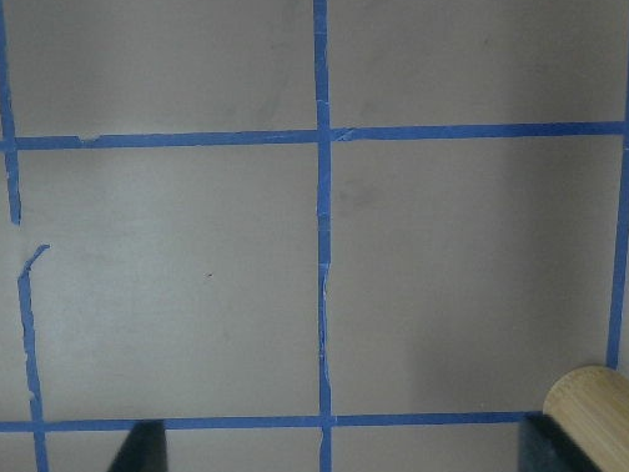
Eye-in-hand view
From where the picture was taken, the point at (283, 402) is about 49 centimeters away.
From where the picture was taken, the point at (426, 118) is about 45 centimeters away.
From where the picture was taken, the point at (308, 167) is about 45 centimeters away.
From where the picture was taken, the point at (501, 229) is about 46 centimeters away.
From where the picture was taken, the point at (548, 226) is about 47 centimeters away.
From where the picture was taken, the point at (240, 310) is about 47 centimeters away.
